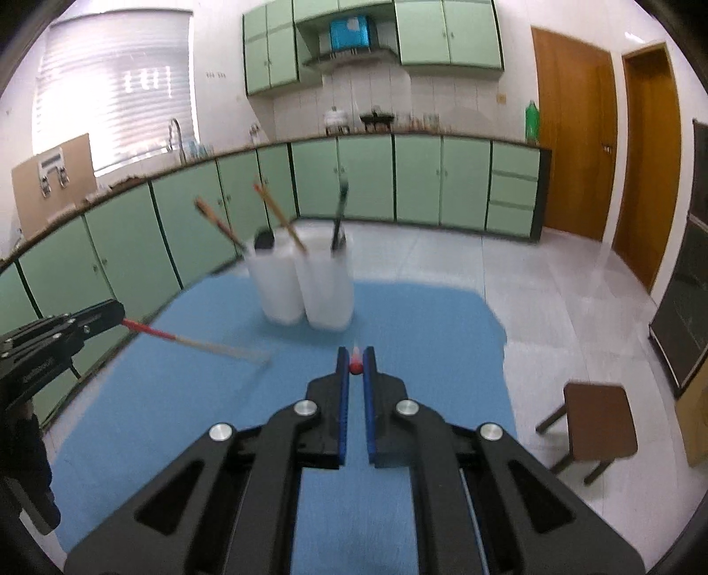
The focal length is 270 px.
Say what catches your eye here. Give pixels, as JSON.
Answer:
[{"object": "small brown wooden stool", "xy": [598, 420]}]

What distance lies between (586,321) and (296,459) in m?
1.58

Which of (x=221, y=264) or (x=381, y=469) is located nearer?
(x=381, y=469)

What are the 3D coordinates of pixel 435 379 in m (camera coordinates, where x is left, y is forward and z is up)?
(-0.095, 0.303, -0.107)

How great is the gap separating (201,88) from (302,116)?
1.16 meters

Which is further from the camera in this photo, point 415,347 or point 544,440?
point 544,440

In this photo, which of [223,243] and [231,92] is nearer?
[223,243]

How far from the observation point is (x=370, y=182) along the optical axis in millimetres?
2082

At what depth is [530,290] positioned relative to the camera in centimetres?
130.9

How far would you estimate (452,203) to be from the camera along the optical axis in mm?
1920

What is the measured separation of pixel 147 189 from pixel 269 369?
141.5cm

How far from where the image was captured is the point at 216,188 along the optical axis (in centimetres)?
150.6

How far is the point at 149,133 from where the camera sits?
1.34 meters

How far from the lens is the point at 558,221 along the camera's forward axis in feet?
6.65

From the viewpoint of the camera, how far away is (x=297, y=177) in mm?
2287

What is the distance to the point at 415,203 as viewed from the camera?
204.2 centimetres

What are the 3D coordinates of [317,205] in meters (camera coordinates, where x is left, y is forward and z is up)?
(0.338, 2.375, 0.775)

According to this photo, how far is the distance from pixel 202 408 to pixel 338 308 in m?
0.23
